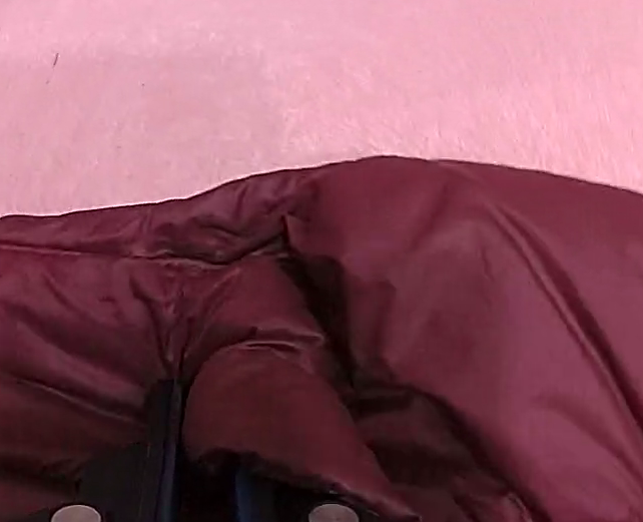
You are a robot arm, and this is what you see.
The point at (336, 322) sits 110 mm from the camera.
Measured from the camera, the point at (114, 154) is 146 mm away.
The vector from the point at (256, 304) to the point at (511, 322) has a length of 46 mm.
Looking through the camera, the point at (511, 322) is about 101 mm away.
The camera is separated from the point at (74, 163) by 144 mm.
The point at (576, 2) and the point at (626, 432) differ in depth, and the closer of them is the point at (626, 432).
